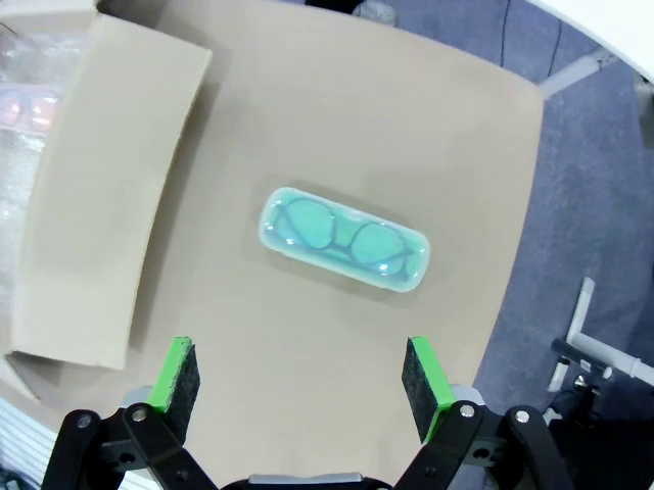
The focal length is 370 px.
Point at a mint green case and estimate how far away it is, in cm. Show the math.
Location: (330, 235)
Edges: (262, 212), (426, 268)
Span in pixels = √((426 - 262)² + (268 - 212)²) = 173 px
Actual span ≈ 16.2 cm
Depth = focal length × actual span / span in pixels = 370 × 16.2 / 173 = 34.6 cm
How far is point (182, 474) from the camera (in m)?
0.07
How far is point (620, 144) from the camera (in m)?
1.26
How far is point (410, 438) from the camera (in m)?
0.38
